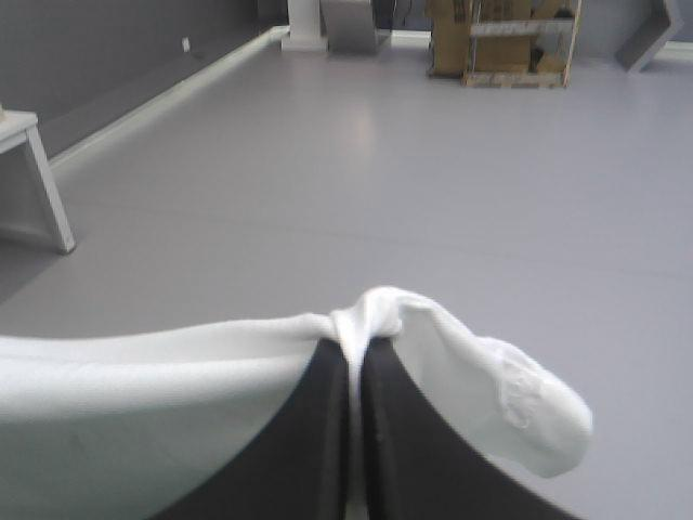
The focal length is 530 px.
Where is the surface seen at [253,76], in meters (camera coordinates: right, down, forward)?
(-0.774, -1.346, 4.555)

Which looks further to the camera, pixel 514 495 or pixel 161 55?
pixel 161 55

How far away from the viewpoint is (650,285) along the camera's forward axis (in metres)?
1.984

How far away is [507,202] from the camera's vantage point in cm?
258.3

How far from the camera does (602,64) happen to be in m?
4.687

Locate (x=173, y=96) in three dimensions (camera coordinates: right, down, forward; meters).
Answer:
(-1.299, -1.046, 4.077)

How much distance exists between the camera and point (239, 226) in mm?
2449

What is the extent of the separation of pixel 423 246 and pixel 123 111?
2450 millimetres

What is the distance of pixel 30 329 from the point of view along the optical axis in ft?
6.200

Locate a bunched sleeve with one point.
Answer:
(476,390)

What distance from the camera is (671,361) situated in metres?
1.645

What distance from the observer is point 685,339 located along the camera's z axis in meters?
1.728

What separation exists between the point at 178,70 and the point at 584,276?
360.9cm

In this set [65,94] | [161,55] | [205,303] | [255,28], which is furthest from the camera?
[255,28]

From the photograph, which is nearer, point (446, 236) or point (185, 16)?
point (446, 236)

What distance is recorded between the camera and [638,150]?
3.086 meters

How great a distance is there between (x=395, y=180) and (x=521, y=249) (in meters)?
0.846

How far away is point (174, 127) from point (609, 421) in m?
3.041
